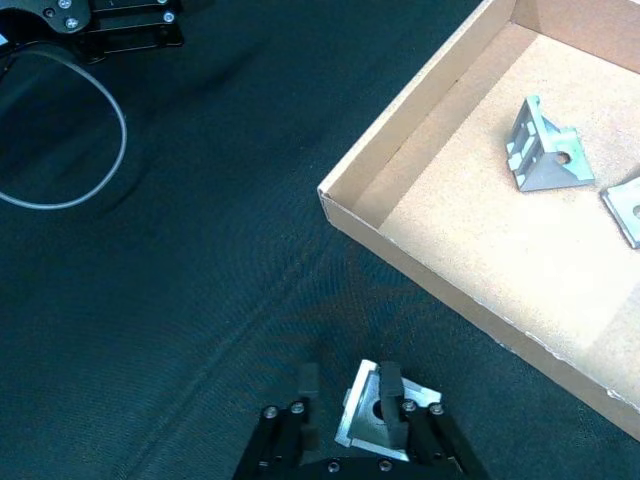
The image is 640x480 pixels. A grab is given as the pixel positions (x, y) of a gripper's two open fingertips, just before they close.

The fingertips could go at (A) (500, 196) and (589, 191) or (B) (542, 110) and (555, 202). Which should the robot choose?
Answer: B

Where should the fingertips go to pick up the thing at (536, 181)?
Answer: [[494, 167], [582, 138]]

